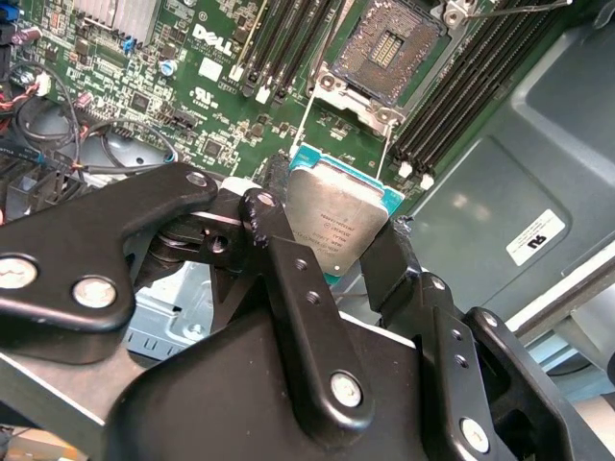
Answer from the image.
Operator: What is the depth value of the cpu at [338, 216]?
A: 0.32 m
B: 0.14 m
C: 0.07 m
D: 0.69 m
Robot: B
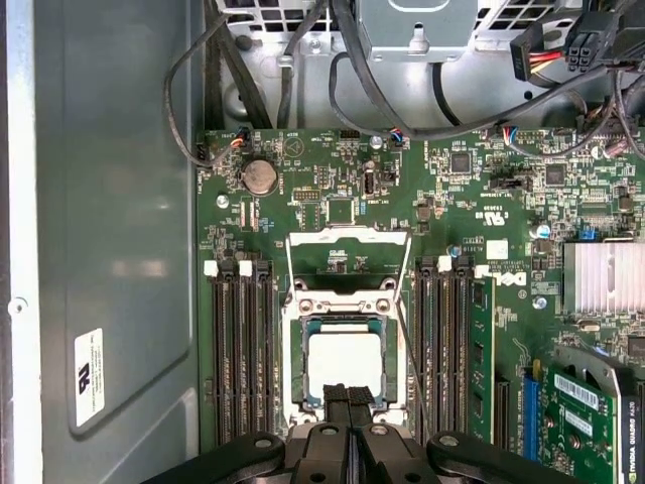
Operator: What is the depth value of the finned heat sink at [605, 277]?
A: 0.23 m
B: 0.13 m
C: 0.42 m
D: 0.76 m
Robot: A
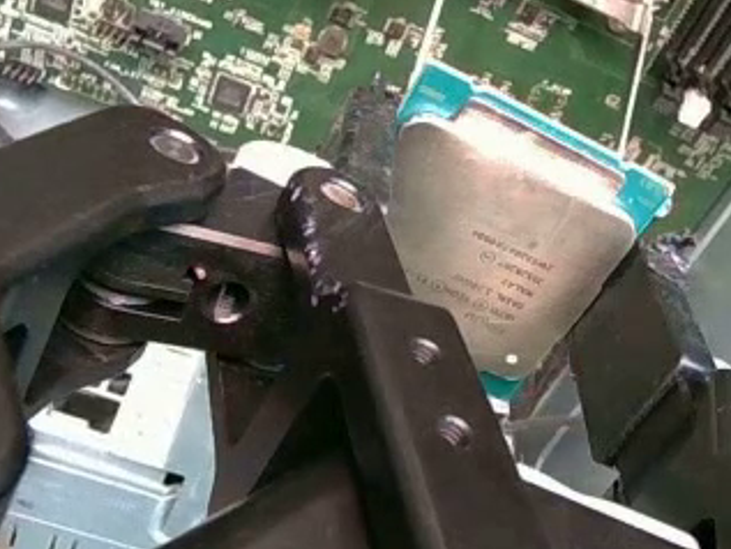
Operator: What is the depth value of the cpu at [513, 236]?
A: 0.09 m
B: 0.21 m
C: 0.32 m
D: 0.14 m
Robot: D
